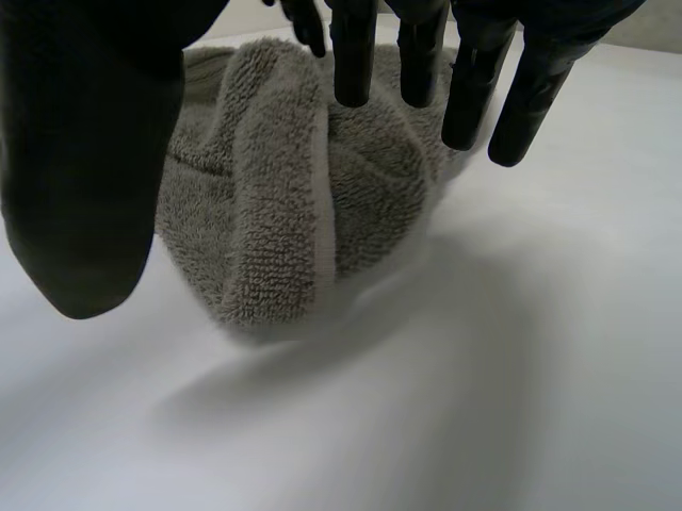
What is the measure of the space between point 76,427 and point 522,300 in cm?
26.0

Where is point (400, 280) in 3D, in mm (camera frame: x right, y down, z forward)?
(41, 19, 274)

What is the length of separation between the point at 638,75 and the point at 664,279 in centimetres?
37.9

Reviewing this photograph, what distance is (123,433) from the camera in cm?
21.3

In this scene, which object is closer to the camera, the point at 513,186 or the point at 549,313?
the point at 549,313

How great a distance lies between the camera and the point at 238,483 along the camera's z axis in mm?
191

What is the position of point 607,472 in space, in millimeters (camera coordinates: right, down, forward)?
(119, 97, 182)

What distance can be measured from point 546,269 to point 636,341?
2.55 inches

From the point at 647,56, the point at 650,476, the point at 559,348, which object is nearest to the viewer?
the point at 650,476

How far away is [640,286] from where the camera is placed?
256 mm

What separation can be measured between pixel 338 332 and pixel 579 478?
13.4 cm

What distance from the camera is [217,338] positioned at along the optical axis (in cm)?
25.1

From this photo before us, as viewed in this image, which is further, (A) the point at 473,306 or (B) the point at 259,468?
(A) the point at 473,306

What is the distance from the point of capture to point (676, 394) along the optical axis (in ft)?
0.673

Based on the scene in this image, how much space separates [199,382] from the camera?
231 millimetres

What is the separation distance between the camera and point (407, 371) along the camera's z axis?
0.744 feet

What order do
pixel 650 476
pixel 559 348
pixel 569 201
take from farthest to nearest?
pixel 569 201 → pixel 559 348 → pixel 650 476

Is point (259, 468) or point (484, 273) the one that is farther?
point (484, 273)

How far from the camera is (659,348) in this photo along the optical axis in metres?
0.224

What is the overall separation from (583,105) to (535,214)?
217 mm

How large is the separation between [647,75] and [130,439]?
25.43 inches

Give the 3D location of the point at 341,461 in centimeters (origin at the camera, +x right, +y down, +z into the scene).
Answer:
(0.2, 9.8, 19.5)

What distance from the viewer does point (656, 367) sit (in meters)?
0.216
